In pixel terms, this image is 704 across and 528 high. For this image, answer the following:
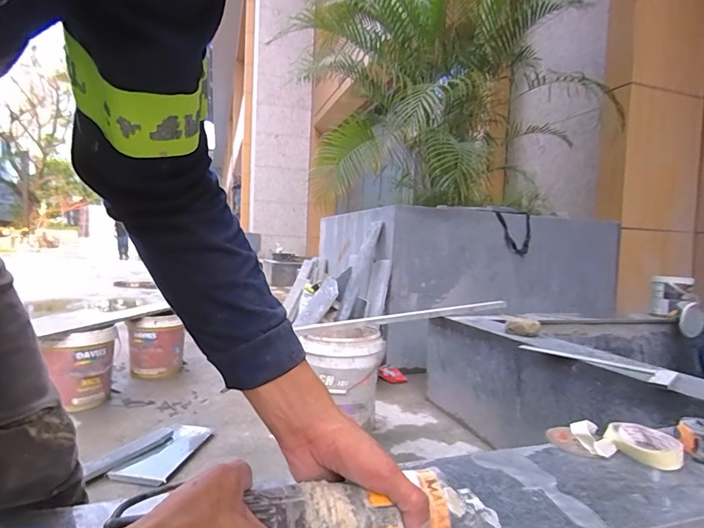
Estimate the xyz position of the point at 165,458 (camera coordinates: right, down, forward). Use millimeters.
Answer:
(-635, 661, 1351)

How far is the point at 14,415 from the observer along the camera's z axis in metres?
0.39

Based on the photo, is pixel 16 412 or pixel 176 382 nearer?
pixel 16 412

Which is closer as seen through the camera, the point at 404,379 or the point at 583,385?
the point at 583,385

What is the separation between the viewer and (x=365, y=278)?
2.63m

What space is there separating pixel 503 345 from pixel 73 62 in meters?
1.47

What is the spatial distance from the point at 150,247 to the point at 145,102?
12.6 centimetres

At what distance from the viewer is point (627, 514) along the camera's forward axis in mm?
483

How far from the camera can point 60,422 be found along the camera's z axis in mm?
427

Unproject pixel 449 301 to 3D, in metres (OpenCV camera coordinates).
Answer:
(0.599, 0.233, 2.554)

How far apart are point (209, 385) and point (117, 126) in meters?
2.23

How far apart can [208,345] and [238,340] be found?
29mm

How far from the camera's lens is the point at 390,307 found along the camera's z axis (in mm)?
2403

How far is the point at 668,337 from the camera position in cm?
232.5

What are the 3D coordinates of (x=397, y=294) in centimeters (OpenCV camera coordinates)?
(26.3, 18.3, 242.4)

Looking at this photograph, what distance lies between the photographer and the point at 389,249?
2413 mm

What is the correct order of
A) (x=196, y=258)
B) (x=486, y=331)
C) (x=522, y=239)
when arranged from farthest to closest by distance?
1. (x=522, y=239)
2. (x=486, y=331)
3. (x=196, y=258)

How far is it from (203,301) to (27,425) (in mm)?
252

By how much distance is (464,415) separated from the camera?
1708 millimetres

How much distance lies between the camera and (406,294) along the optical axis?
2444mm

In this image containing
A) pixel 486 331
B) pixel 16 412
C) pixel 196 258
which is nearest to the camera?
pixel 196 258

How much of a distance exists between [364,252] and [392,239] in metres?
0.36

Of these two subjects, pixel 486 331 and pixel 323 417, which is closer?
pixel 323 417
